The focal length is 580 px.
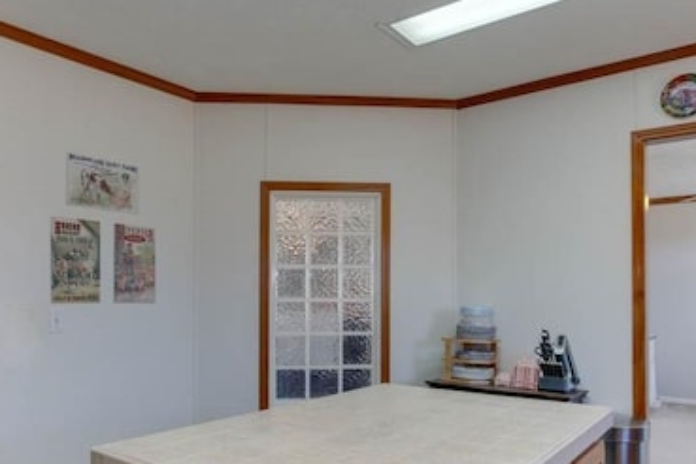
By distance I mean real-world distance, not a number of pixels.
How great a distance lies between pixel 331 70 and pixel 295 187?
733 millimetres

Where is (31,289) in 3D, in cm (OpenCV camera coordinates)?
(-154, 28, 266)

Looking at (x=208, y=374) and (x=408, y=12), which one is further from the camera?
(x=208, y=374)

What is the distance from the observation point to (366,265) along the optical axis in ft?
12.4

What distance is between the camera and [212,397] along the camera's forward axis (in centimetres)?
350

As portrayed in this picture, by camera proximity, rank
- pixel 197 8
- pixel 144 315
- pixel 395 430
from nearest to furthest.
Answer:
pixel 395 430 → pixel 197 8 → pixel 144 315

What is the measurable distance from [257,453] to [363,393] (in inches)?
36.0

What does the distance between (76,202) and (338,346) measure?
1.80 meters

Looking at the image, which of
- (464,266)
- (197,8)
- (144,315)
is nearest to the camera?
(197,8)

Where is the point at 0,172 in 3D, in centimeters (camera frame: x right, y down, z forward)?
(-162, -28, 261)

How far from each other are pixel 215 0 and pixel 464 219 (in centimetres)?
206

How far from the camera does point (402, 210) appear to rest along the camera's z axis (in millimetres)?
3802

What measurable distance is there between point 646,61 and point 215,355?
9.49 feet

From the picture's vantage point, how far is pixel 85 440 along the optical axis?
2840 mm

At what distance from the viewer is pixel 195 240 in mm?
3600

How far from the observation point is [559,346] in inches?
128

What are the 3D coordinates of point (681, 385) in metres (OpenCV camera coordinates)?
(3.93, 1.86, 7.15)

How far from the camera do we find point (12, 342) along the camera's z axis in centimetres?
255

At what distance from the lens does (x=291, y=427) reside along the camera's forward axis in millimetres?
1557

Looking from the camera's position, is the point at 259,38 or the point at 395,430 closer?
the point at 395,430

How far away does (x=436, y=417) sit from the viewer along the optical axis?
1745 mm

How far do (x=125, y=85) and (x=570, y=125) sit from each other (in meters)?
2.53

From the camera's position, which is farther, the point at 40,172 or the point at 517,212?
the point at 517,212
